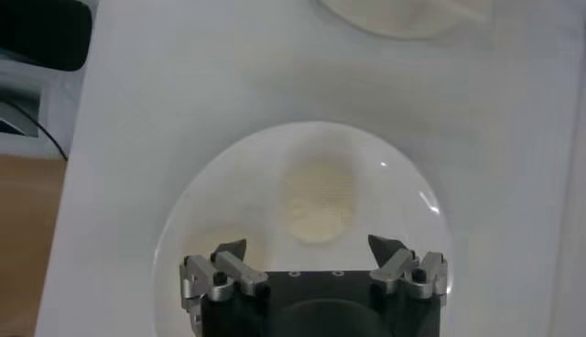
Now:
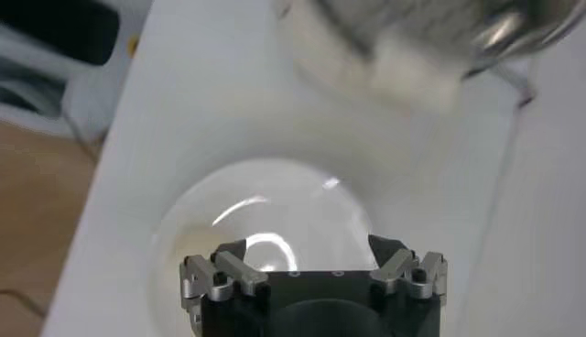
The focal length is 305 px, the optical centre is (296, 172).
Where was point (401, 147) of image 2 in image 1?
[452, 95]
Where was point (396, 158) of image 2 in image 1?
[448, 109]
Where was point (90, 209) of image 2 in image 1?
[67, 221]
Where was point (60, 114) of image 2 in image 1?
[42, 131]
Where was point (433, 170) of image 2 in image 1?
[494, 119]
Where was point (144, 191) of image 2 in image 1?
[136, 189]
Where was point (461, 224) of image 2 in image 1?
[536, 182]
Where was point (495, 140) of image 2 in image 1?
[563, 73]
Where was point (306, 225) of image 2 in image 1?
[351, 206]
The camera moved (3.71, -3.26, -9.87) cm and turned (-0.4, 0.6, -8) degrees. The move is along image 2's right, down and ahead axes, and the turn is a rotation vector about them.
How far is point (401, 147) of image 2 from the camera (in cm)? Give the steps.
Same point in image 1: (452, 95)
Lens distortion: small
With the camera's turn undone = (452, 95) rotated by (0.4, -0.6, 8) degrees = (458, 115)
Disparity in x = 458 - 401 = 57 px
Pixels from centre = 458 - 296 = 162 px
Depth = (focal length * move right - pixels from centre * move ahead) / disparity = (305 * 3.71 - 162 * (-9.87)) / 57 = (1131.55 - (-1598.94)) / 57 = 2730.49 / 57 = 47.9 cm
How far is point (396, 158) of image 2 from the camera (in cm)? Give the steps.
Same point in image 1: (448, 109)
Lens distortion: small
With the camera's turn undone = (448, 109) rotated by (0.4, -0.6, 8) degrees = (452, 129)
Disparity in x = 452 - 396 = 56 px
Pixels from centre = 452 - 296 = 156 px
Depth = (focal length * move right - pixels from centre * move ahead) / disparity = (305 * 3.71 - 156 * (-9.87)) / 56 = (1131.55 - (-1539.72)) / 56 = 2671.27 / 56 = 47.7 cm
